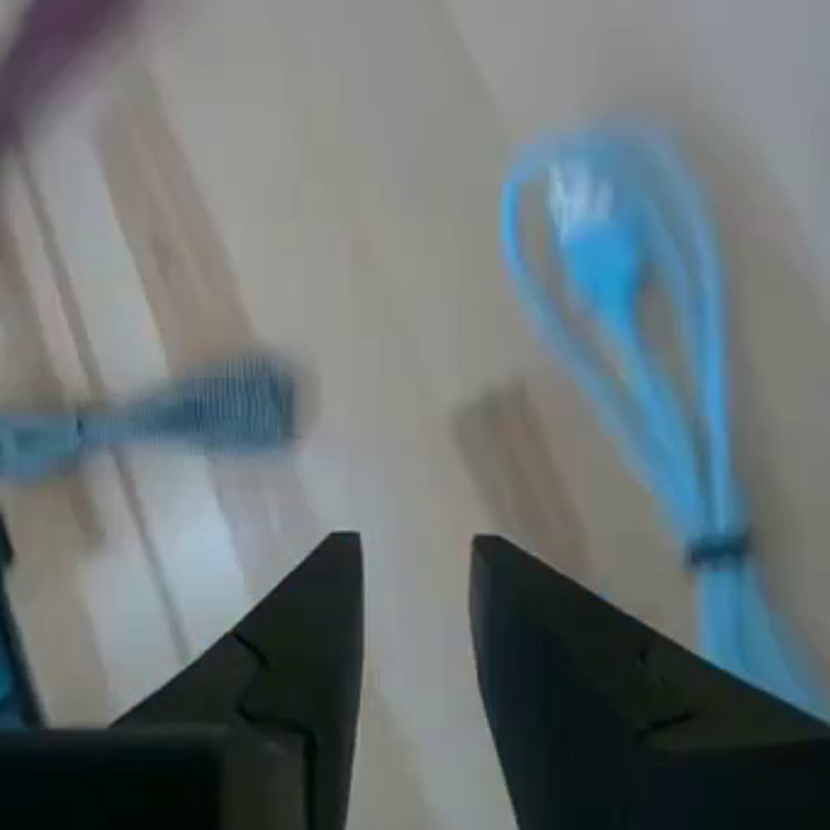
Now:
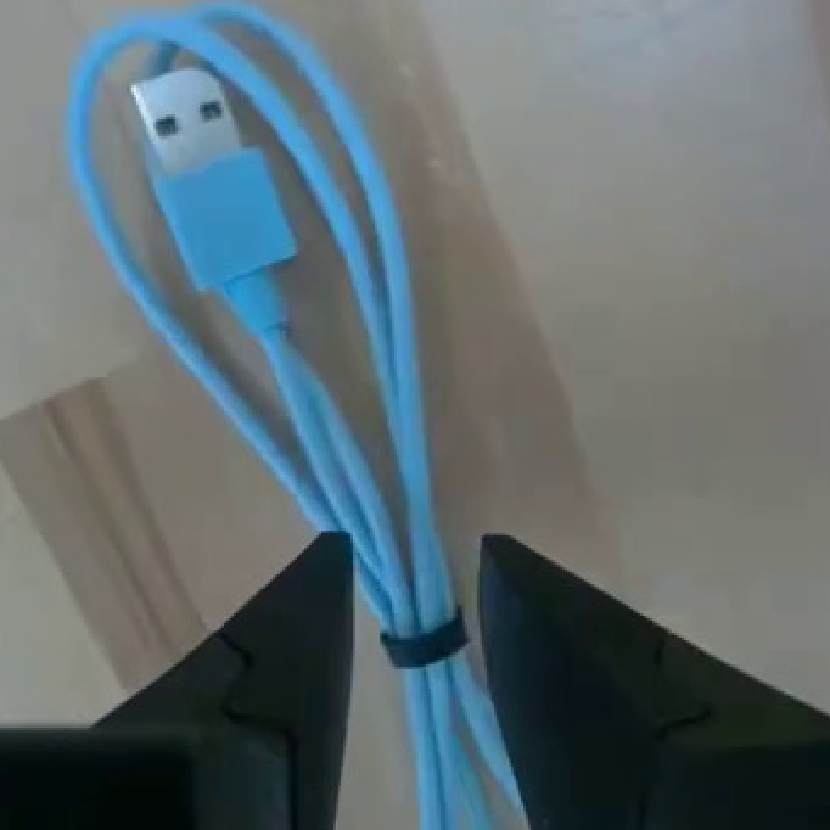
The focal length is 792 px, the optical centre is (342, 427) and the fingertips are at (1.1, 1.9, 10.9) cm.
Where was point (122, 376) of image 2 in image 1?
[538, 377]
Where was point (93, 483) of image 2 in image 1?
[512, 447]
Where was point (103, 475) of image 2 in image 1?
[519, 442]
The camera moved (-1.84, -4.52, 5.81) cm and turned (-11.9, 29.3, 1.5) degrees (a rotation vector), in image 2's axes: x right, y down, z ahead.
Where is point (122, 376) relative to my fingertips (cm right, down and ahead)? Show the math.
In image 1: (538, 377)
Lens distortion: small
Without the rotation = (538, 377) rotated by (11.9, -29.3, -1.5) degrees = (118, 203)
Shift in y = 203 - 376 = -173 px
Pixels from centre = 203 - 427 = -224 px
Depth = (focal length * move down - pixels from centre * move ahead) / shift = (792 * (-4.52) - (-224) * 5.81) / (-173) = (-3579.84 - (-1301.44)) / (-173) = -2278.4 / (-173) = 13.2 cm
Right of the camera = (x - centre x) * depth / focal length = (122 - 342) * 13.2 / 792 = -3.7 cm
Down from the camera = (y - centre y) * depth / focal length = (376 - 427) * 13.2 / 792 = -0.8 cm
From the fingertips = (right, down, depth) - fingertips = (-3.7, -0.8, 13.2) - (1.1, 1.9, 10.9) = (-4.8, -2.7, 2.3) cm
Between the fingers? no
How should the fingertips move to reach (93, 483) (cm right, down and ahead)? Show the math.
In image 1: (512, 447)
Lens distortion: small
Without the rotation = (512, 447) rotated by (11.9, -29.3, -1.5) degrees = (93, 276)
Shift in y = 276 - 483 = -207 px
Pixels from centre = 276 - 427 = -151 px
Depth = (focal length * move down - pixels from centre * move ahead) / shift = (792 * (-4.52) - (-151) * 5.81) / (-207) = (-3579.84 - (-877.31)) / (-207) = -2702.53 / (-207) = 13.1 cm
Right of the camera = (x - centre x) * depth / focal length = (93 - 342) * 13.1 / 792 = -4.1 cm
Down from the camera = (y - centre y) * depth / focal length = (483 - 427) * 13.1 / 792 = 0.9 cm
From the fingertips = (right, down, depth) - fingertips = (-4.1, 0.9, 13.1) - (1.1, 1.9, 10.9) = (-5.2, -1.0, 2.2) cm
Between the fingers? no
